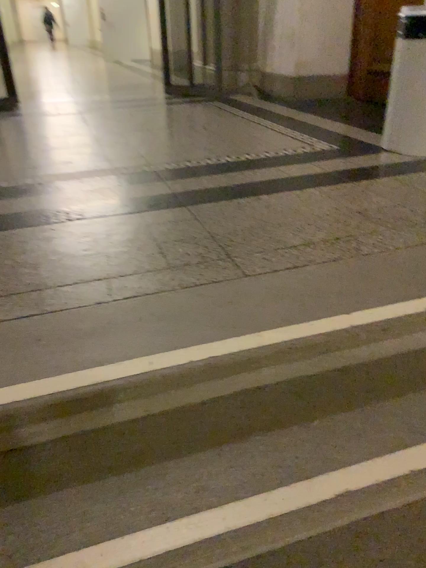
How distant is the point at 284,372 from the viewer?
1.23 metres

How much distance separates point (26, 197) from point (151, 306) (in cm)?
123

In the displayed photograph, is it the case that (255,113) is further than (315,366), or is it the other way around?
(255,113)

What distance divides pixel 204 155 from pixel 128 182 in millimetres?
612

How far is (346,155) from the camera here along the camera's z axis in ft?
8.79

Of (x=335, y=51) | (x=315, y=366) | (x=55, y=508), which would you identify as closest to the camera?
(x=55, y=508)

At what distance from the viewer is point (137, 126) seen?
364cm

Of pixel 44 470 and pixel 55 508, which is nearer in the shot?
pixel 55 508

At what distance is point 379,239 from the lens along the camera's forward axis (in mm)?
1616

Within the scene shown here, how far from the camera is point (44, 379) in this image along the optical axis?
102 centimetres

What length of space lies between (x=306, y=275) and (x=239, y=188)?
897 mm

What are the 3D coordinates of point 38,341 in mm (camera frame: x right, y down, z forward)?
(-429, 157, 1157)

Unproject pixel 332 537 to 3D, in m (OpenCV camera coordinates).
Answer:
(0.26, 0.56, 1.02)

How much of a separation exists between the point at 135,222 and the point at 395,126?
1.61 metres

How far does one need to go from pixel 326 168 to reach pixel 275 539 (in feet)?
6.24

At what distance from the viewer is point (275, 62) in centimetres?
464

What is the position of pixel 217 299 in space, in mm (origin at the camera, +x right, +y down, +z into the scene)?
(15, 60, 1309)

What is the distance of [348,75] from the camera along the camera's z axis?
4.50 m

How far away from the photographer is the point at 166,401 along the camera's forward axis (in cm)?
115

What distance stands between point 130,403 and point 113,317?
24cm

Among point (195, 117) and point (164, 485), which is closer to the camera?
point (164, 485)

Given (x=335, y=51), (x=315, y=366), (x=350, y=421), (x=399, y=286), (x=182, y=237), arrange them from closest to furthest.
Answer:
(x=350, y=421) < (x=315, y=366) < (x=399, y=286) < (x=182, y=237) < (x=335, y=51)

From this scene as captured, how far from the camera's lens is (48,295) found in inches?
53.7
